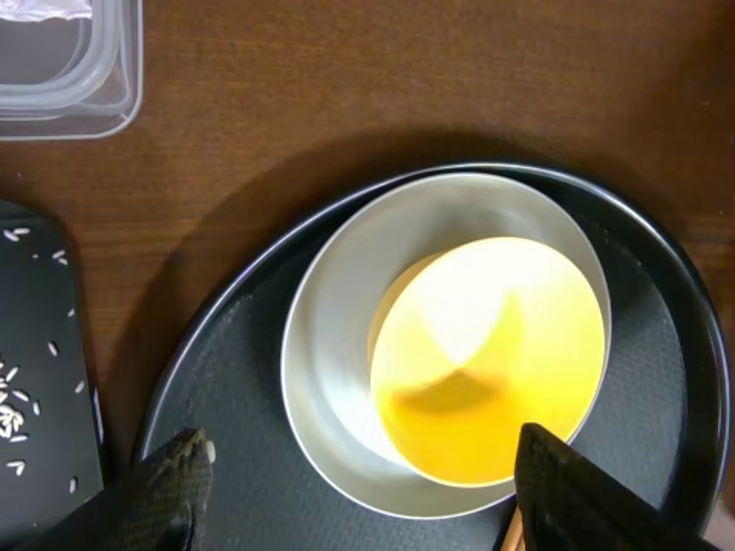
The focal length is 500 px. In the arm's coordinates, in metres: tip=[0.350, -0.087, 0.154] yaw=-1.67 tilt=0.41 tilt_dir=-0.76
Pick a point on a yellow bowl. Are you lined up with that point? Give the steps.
Yellow bowl: pixel (490, 352)
Spot straight below the gripper: (286, 309)
Offset right in the image ≈ 0.117 m
Offset up in the image ≈ -0.034 m
Image right, in the arm's axes = (cos(yaw), sin(yaw)) = (cos(-1.67), sin(-1.67)) = (-0.099, -0.995)
Image up, in the arm's axes = (-sin(yaw), cos(yaw)) = (0.995, -0.099)
Move = offset right × image right + offset up × image up = 0.117 × (-0.099, -0.995) + (-0.034) × (0.995, -0.099) = (-0.045, -0.113) m
Goal = tip + move = (0.350, -0.087) + (-0.045, -0.113) = (0.305, -0.200) m
Length of the move = √((-0.045)² + (-0.113)²) = 0.122 m
Lined up (within 0.02 m)? 0.122 ≥ 0.02, so no
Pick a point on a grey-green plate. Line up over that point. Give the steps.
Grey-green plate: pixel (328, 375)
Spot straight below the gripper: (286, 309)
Offset right in the image ≈ 0.024 m
Offset up in the image ≈ -0.040 m
Image right, in the arm's axes = (cos(yaw), sin(yaw)) = (cos(-1.67), sin(-1.67)) = (-0.099, -0.995)
Image up, in the arm's axes = (-sin(yaw), cos(yaw)) = (0.995, -0.099)
Move = offset right × image right + offset up × image up = 0.024 × (-0.099, -0.995) + (-0.040) × (0.995, -0.099) = (-0.042, -0.020) m
Goal = tip + move = (0.350, -0.087) + (-0.042, -0.020) = (0.308, -0.107) m
Length of the move = √((-0.042)² + (-0.020)²) = 0.047 m
Already lined up (within 0.02 m)? 0.047 ≥ 0.02, so no
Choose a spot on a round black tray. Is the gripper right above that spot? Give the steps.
Round black tray: pixel (672, 291)
Spot straight below the gripper: (286, 309)
Offset right in the image ≈ 0.241 m
Offset up in the image ≈ -0.002 m
Image right, in the arm's axes = (cos(yaw), sin(yaw)) = (cos(-1.67), sin(-1.67)) = (-0.099, -0.995)
Image up, in the arm's axes = (-sin(yaw), cos(yaw)) = (0.995, -0.099)
Move = offset right × image right + offset up × image up = 0.241 × (-0.099, -0.995) + (-0.002) × (0.995, -0.099) = (-0.026, -0.240) m
Goal = tip + move = (0.350, -0.087) + (-0.026, -0.240) = (0.324, -0.327) m
Length of the move = √((-0.026)² + (-0.240)²) = 0.241 m
Lined up (within 0.02 m)? 0.241 ≥ 0.02, so no
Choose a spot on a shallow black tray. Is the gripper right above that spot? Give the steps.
Shallow black tray: pixel (22, 244)
Spot straight below the gripper: (286, 309)
Offset right in the image ≈ -0.113 m
Offset up in the image ≈ 0.031 m
Image right, in the arm's axes = (cos(yaw), sin(yaw)) = (cos(-1.67), sin(-1.67)) = (-0.099, -0.995)
Image up, in the arm's axes = (-sin(yaw), cos(yaw)) = (0.995, -0.099)
Move = offset right × image right + offset up × image up = -0.113 × (-0.099, -0.995) + 0.031 × (0.995, -0.099) = (0.042, 0.109) m
Goal = tip + move = (0.350, -0.087) + (0.042, 0.109) = (0.392, 0.022) m
Length of the move = √(0.042² + 0.109²) = 0.117 m
Lined up (within 0.02 m)? 0.117 ≥ 0.02, so no
